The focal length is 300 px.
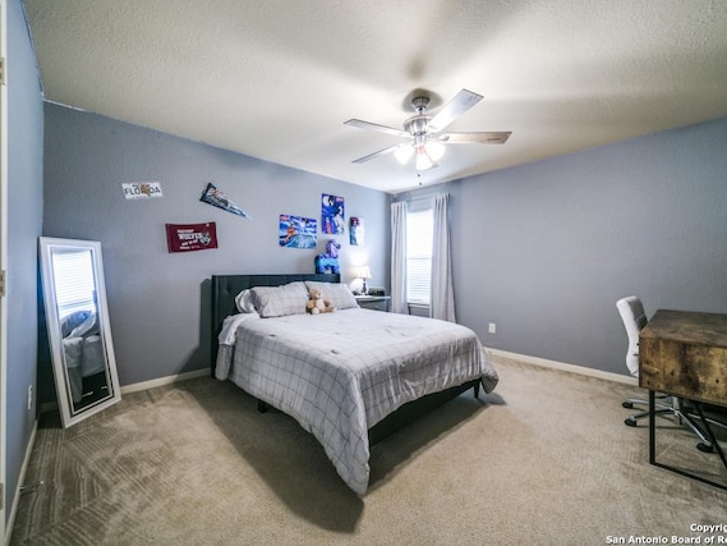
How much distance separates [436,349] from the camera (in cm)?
216

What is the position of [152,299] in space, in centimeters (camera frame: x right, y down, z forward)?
(-204, 26, 283)

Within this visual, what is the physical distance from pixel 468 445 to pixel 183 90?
3237 millimetres

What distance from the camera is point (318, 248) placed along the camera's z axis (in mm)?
4198

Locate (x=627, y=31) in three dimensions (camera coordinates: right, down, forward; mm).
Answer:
(1449, -1325, 1631)

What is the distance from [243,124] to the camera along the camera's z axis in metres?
2.70

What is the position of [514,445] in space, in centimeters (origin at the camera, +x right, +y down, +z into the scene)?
(99, 114, 196)

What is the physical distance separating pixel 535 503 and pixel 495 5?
2494 millimetres

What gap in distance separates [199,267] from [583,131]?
403cm

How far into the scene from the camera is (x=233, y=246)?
3357 millimetres

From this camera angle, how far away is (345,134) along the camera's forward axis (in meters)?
2.89

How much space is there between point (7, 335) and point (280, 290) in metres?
2.08

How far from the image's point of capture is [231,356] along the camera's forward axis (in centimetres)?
266

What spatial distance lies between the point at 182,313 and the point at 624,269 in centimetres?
454

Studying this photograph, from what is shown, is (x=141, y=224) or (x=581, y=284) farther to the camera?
(x=581, y=284)

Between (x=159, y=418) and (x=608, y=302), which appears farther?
(x=608, y=302)

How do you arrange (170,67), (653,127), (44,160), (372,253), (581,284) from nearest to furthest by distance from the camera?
(170,67)
(44,160)
(653,127)
(581,284)
(372,253)

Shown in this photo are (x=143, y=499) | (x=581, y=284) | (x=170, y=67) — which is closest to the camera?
(x=143, y=499)

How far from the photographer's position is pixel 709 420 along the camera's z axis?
87.4 inches

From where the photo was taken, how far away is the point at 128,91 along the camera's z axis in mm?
2203

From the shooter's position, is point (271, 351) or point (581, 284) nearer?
point (271, 351)

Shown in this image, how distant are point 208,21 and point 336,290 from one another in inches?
104

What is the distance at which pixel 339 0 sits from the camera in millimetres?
1456
